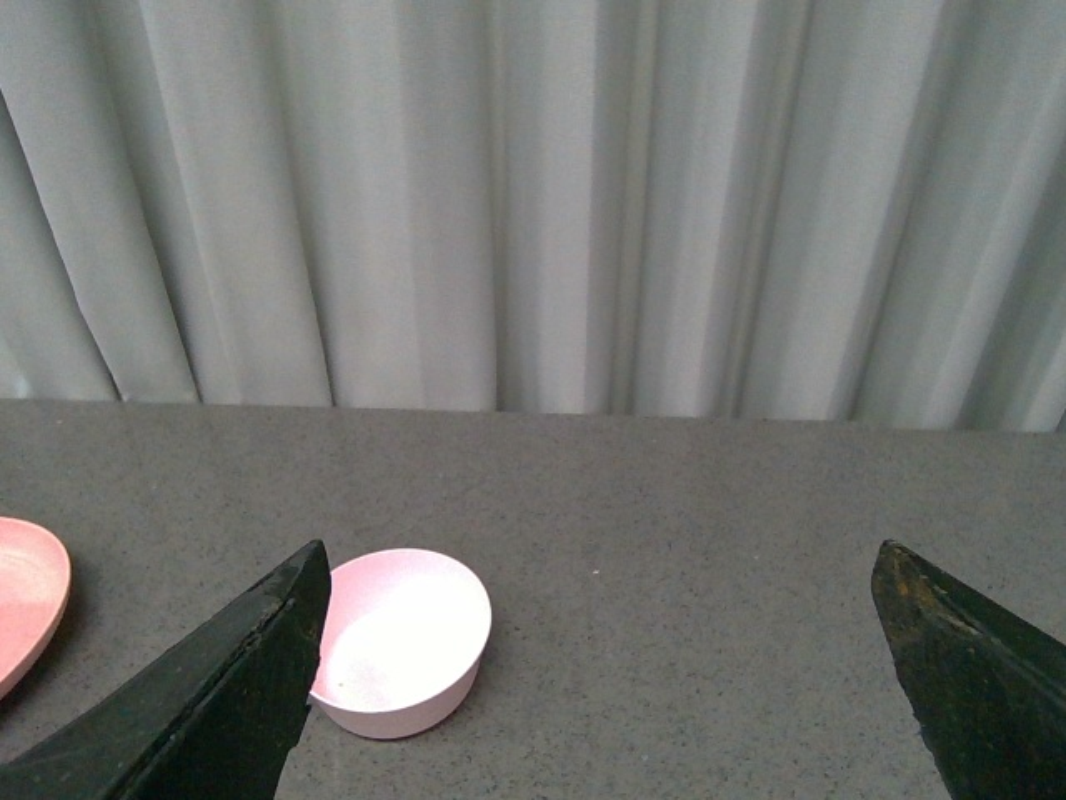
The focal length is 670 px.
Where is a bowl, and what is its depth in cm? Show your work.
Position in the image: (408, 617)
Opposite edges: (387, 739), (419, 550)
Span in pixels = √((419 - 387)² + (739 - 550)²) = 192 px
Actual span ≈ 12.1 cm
Depth = focal length · actual span / span in pixels = 670 · 12.1 / 192 = 42.2 cm
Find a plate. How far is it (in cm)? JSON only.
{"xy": [35, 562], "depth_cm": 49.2}
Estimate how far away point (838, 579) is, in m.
0.498
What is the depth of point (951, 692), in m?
0.083
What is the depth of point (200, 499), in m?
0.578
